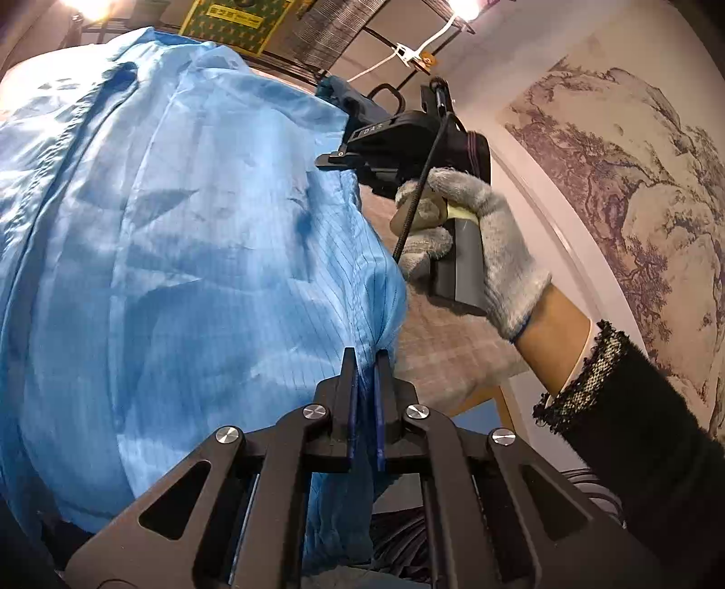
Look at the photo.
> Find the depth of pixel (385, 426). Give it in cm. Tell me briefly.
Estimated at 7.8 cm.
> Depth-wise, which is further back, pixel (491, 363) or pixel (534, 170)? Tell me briefly.
pixel (534, 170)
> Pixel (447, 436) closer than pixel (334, 114)?
yes
> Is pixel (441, 376) or pixel (471, 96) the nearer one? Answer in a sentence.
Pixel (441, 376) sits closer.
> If you stretched a string from pixel (491, 363) straight to pixel (441, 376), how long would it be? Give it in cm. Tell me briefly.
~13.5 cm
